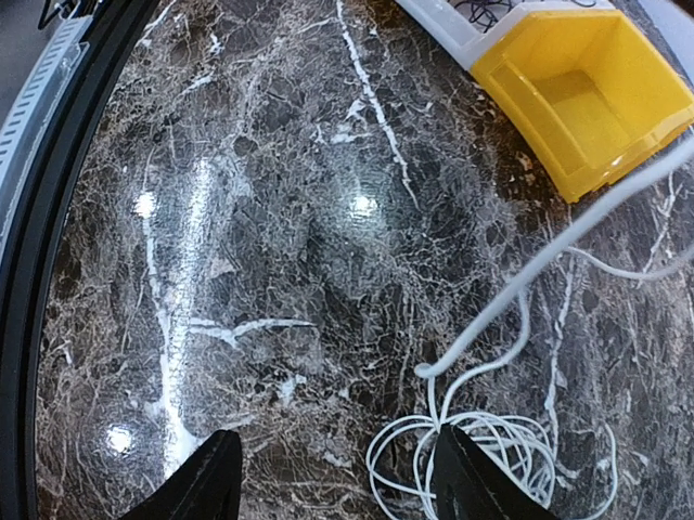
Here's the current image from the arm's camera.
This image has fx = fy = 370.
Quick one: depth of pixel (343, 249)? [inches]

roughly 8.5 inches

Compute the depth of pixel (320, 343) in camera coordinates. [inches]

roughly 7.8 inches

Q: distance between pixel (42, 416) and pixel (579, 389)? [inches]

roughly 13.7 inches

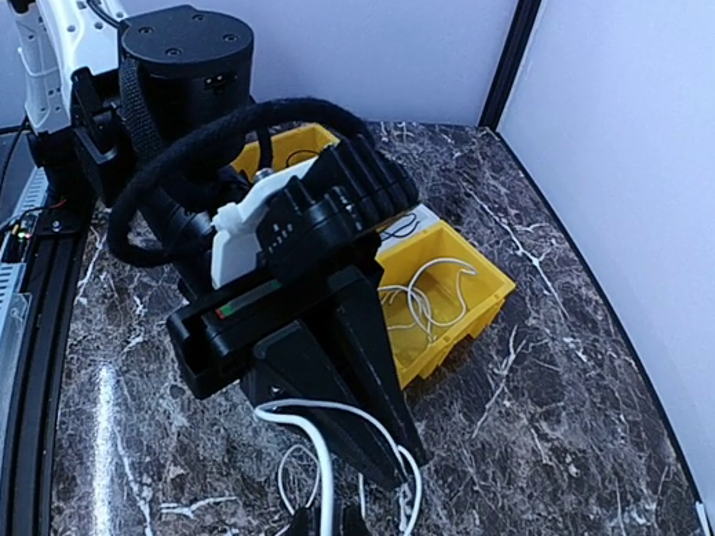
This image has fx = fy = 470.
Quick one: depth of pixel (493, 320)? [inches]

roughly 22.5 inches

Compute the depth of pixel (77, 70) in camera coordinates. [inches]

roughly 9.2 inches

Q: distance between pixel (667, 444) and pixel (210, 367)? [inches]

roughly 22.7 inches

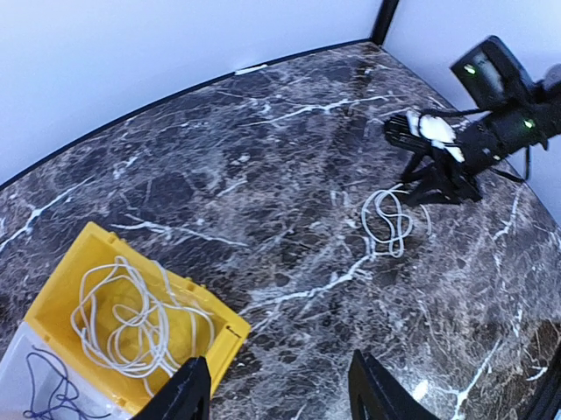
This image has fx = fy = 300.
Quick one: depth of pixel (421, 120)? [inches]

roughly 11.7 inches

Compute the depth of pixel (262, 373) in camera coordinates. [inches]

roughly 10.8 inches

Q: distance between pixel (83, 360) and pixel (262, 373)? [inches]

roughly 6.8 inches

